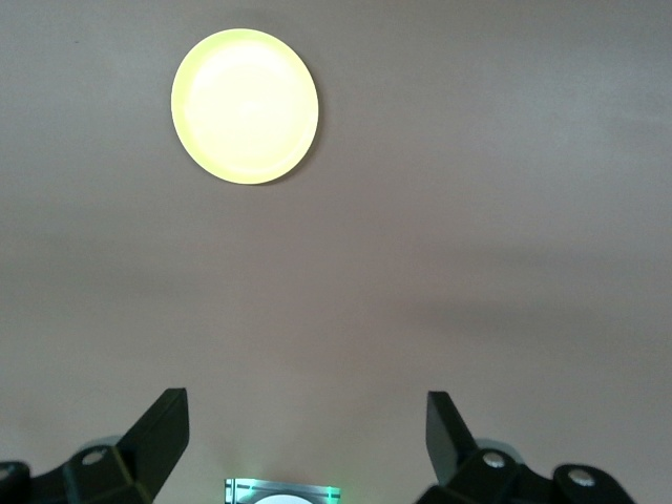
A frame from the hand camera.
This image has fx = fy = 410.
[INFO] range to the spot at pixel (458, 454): 11.4 centimeters
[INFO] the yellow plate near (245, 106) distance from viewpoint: 51.9 centimeters
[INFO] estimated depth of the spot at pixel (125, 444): 11.5 centimeters
